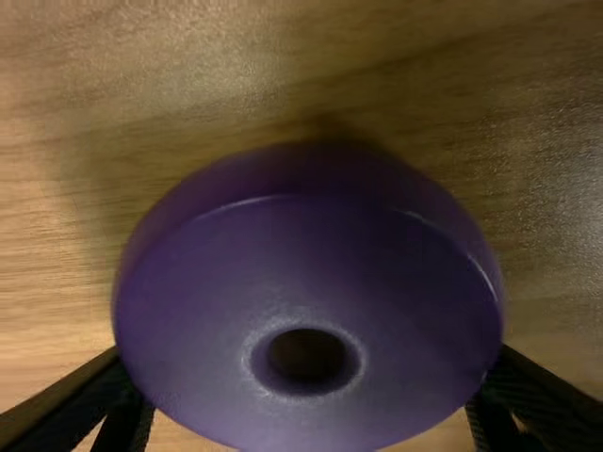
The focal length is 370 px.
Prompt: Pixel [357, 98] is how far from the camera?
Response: 6.1 centimetres

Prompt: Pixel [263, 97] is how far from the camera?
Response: 6.1 centimetres

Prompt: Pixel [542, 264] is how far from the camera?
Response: 8.0 centimetres

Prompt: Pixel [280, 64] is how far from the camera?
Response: 5.8 centimetres

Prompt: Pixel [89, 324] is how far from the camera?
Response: 9.0 centimetres

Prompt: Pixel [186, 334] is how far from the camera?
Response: 6.7 centimetres

